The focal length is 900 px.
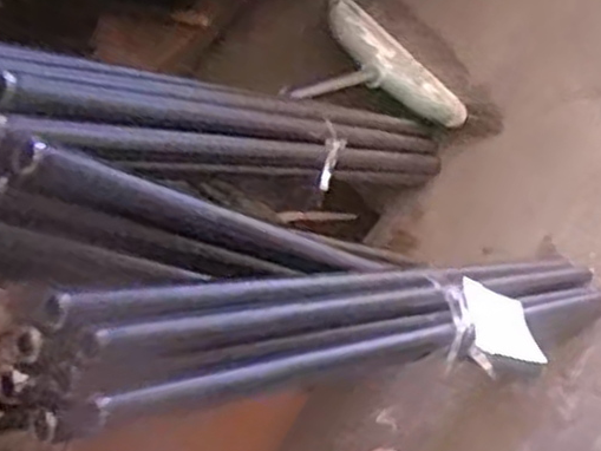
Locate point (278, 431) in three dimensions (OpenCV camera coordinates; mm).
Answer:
(-24, 251, 1138)

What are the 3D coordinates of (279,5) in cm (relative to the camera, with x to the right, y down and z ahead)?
(-3.1, -33.1, 136.8)

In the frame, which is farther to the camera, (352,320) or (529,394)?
(529,394)

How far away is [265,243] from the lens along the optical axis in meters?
0.728

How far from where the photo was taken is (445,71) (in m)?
1.313

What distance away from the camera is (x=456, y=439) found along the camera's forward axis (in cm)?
120.6

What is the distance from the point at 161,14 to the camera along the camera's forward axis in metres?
1.312

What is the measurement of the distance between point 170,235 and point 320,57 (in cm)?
82.8

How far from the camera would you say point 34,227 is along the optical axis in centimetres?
59.0

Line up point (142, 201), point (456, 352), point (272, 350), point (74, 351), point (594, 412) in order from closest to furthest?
point (74, 351)
point (142, 201)
point (272, 350)
point (456, 352)
point (594, 412)

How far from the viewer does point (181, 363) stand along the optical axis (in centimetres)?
64.1

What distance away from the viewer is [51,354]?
1.864 ft

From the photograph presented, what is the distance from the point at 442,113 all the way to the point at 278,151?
1.446ft

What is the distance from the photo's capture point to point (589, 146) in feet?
4.110

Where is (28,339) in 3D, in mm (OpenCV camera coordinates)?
(-153, 65, 563)

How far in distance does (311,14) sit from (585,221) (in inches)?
20.63

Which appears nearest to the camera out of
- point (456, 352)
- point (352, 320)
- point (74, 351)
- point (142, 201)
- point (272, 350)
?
point (74, 351)

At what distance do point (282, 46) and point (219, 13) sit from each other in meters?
0.117

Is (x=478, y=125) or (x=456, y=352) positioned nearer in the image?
(x=456, y=352)

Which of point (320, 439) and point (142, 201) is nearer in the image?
point (142, 201)

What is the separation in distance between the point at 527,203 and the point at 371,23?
34.5cm

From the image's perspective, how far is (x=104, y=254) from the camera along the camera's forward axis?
0.646 m

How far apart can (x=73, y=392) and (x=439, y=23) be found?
94.7 centimetres
